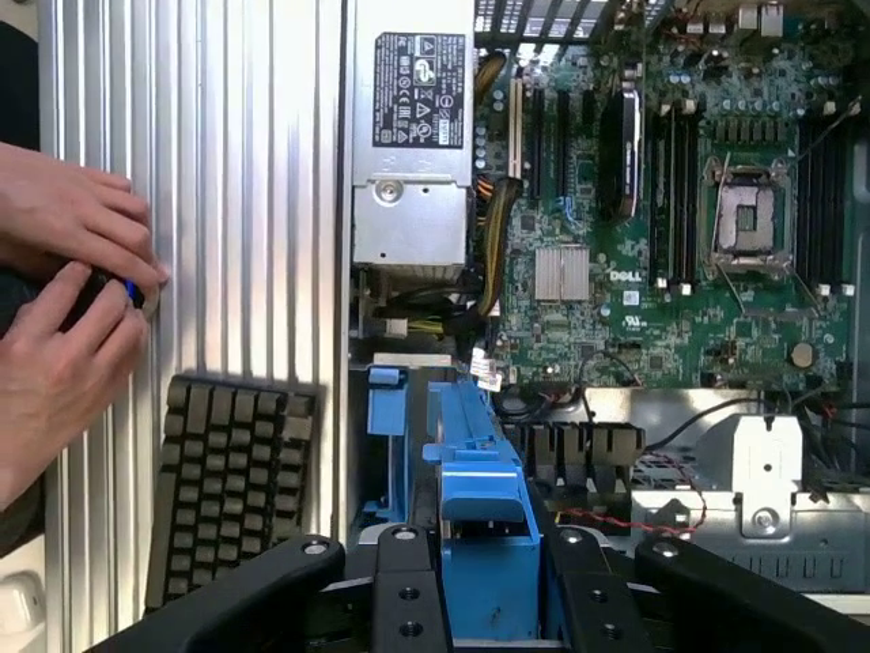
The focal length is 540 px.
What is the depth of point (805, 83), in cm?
44.4
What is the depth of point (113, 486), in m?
0.471
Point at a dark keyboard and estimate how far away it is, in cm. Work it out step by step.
Position in the image: (237, 445)
Opposite edges: (157, 492), (303, 510)
Apparent size = sqrt((303 - 157)^2 + (510 - 492)^2) = 147 px
Physical size ≈ 12.1 cm
Distance = focal length * physical size / apparent size = 540 * 12.1 / 147 = 44.4 cm
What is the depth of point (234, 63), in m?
0.465
